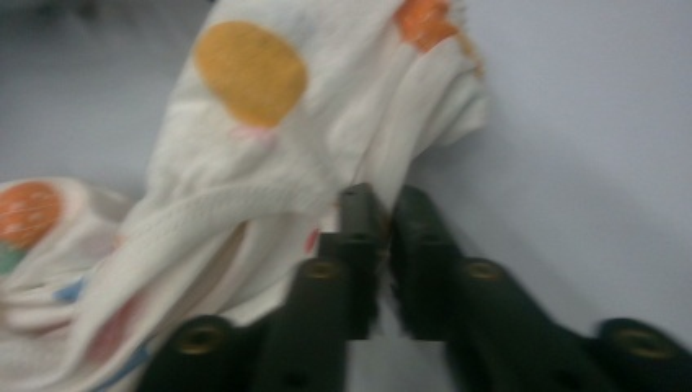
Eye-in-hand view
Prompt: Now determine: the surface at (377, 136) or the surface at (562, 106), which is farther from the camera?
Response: the surface at (562, 106)

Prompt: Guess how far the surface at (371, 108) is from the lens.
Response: about 105 mm

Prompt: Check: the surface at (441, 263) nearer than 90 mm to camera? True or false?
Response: true

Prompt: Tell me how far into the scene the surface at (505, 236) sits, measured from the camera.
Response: about 117 mm

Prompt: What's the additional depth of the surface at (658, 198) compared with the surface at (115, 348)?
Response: about 24 mm

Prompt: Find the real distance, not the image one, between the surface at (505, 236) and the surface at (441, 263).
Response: about 54 mm

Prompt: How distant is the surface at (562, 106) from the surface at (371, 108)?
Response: about 79 mm

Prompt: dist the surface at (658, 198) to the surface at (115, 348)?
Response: about 168 mm

